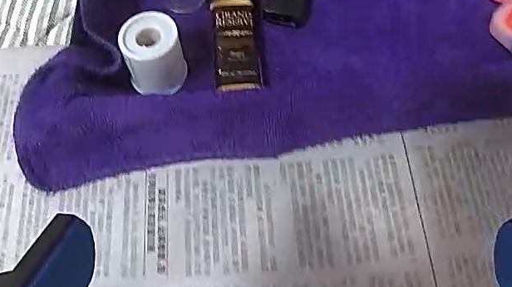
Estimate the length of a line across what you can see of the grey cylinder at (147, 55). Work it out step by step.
True size ~ 2.7 cm
Endpoints: (124, 61), (181, 47)
Size in pixels = sqrt((181 - 124)**2 + (61 - 47)**2) = 59 px
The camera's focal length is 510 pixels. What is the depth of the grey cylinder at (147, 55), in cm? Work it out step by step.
Depth = focal length * true size / size in pixels = 510 * 2.7 / 59 = 23.3 cm
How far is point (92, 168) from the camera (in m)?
0.219
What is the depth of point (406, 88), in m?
0.217
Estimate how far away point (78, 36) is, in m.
0.227
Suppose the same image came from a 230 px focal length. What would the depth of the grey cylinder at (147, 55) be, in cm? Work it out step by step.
Depth = focal length * true size / size in pixels = 230 * 2.7 / 59 = 10.5 cm
